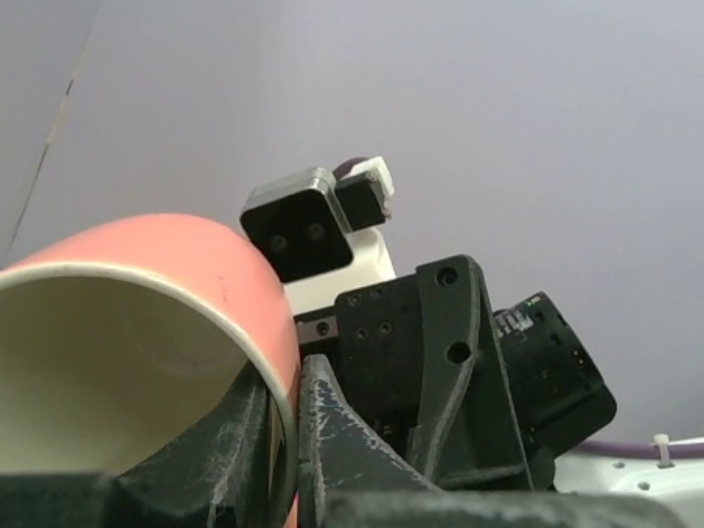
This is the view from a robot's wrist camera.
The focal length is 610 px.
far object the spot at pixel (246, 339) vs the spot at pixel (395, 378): The spot at pixel (395, 378).
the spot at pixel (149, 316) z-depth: 7 in.
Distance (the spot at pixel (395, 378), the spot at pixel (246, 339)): 5 in.
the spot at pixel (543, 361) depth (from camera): 11 in.
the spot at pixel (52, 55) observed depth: 28 in.
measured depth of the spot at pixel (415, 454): 7 in.
